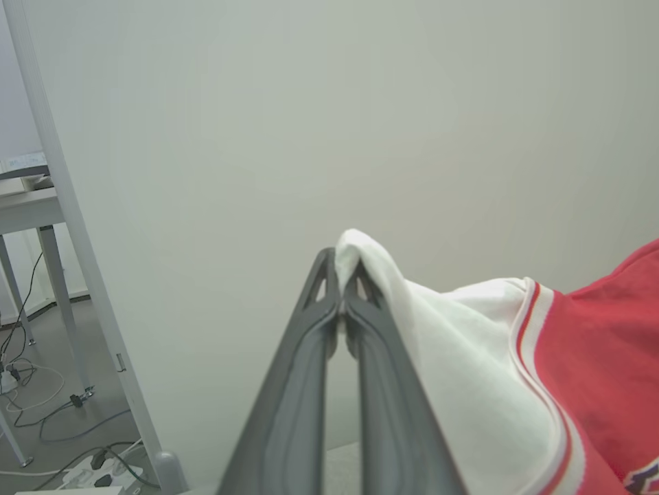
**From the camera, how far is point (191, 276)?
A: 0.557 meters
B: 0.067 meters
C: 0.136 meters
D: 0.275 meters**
A

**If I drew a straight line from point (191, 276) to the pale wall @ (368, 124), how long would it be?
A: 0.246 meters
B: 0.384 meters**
B

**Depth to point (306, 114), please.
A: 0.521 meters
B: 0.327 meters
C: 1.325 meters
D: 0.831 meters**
A

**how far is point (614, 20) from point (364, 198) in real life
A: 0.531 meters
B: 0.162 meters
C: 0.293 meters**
A

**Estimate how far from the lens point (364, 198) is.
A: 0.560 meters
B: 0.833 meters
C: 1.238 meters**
A

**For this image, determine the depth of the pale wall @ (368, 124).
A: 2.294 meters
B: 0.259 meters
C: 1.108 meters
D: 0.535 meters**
D

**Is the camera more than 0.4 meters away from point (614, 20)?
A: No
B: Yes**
B

